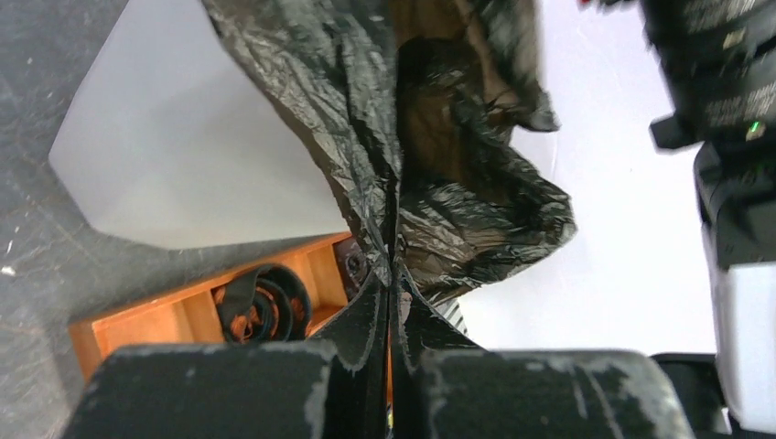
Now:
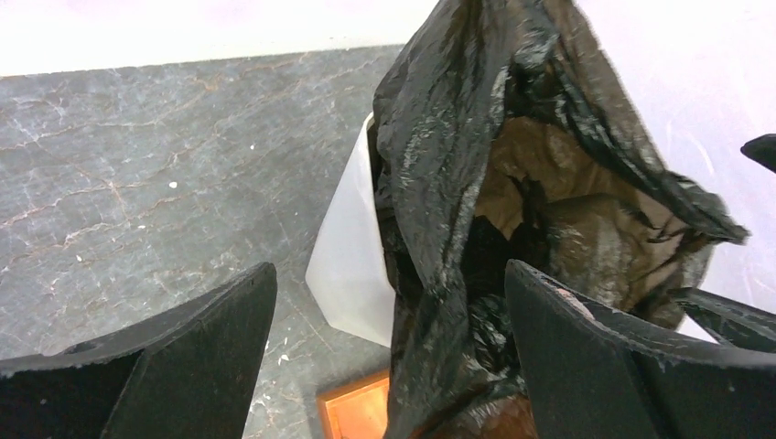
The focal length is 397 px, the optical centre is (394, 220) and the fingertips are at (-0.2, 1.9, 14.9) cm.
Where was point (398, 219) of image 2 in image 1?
out of view
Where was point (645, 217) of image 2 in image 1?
[482, 84]
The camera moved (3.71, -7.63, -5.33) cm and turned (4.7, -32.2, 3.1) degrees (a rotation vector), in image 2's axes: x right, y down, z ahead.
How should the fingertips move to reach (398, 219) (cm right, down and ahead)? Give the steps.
Match in image 1: out of view, so can't triangulate
Depth ≈ 18.2 cm
Right of the camera = (x − centre x) × depth ÷ focal length = (398 − 394) × 18.2 ÷ 397 = 0.2 cm
Down from the camera = (y − centre y) × depth ÷ focal length = (219 − 220) × 18.2 ÷ 397 = 0.0 cm
From the fingertips = (right, down, depth) − fingertips = (0.2, 0.0, 18.2) − (-0.2, 1.9, 14.9) = (0.4, -1.9, 3.3) cm
If I closed now, would that point be between the fingertips? no
